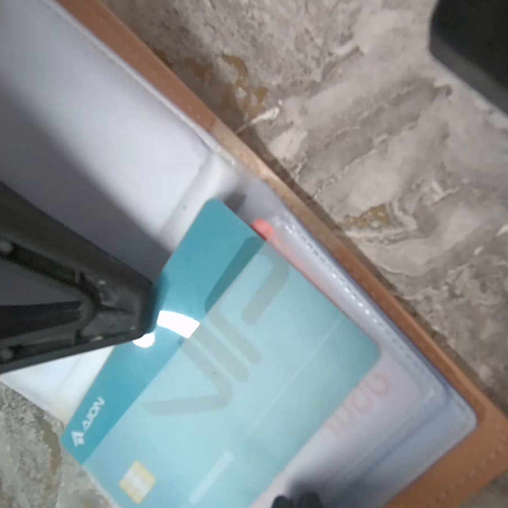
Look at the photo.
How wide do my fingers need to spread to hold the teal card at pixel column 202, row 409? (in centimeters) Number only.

4.8

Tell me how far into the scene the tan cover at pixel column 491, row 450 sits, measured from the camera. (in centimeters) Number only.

8.6

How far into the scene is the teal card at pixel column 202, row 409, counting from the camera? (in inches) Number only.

3.9

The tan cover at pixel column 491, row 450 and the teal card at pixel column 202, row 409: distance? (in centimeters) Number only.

7.0

